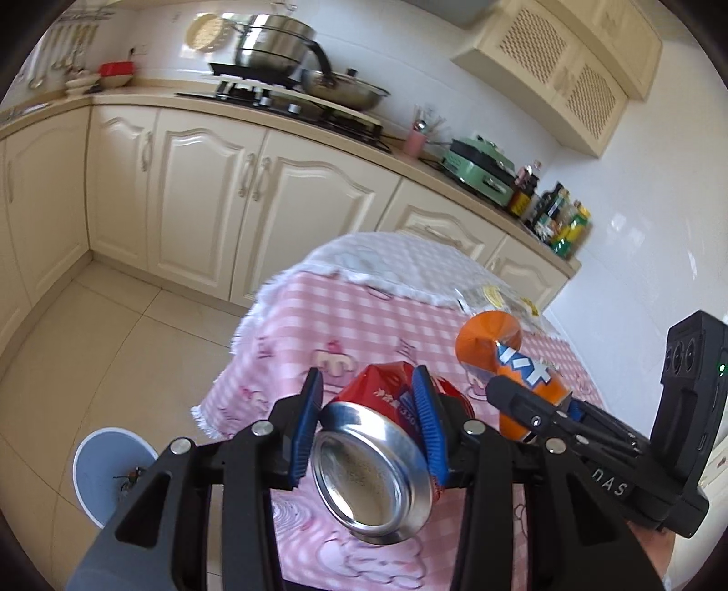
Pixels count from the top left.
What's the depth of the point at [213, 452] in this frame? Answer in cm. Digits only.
6.7

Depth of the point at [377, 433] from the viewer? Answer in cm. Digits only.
9.2

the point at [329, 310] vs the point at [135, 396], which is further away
point at [135, 396]

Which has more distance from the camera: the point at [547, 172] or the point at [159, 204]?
point at [547, 172]

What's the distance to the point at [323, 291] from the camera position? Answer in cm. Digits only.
27.2

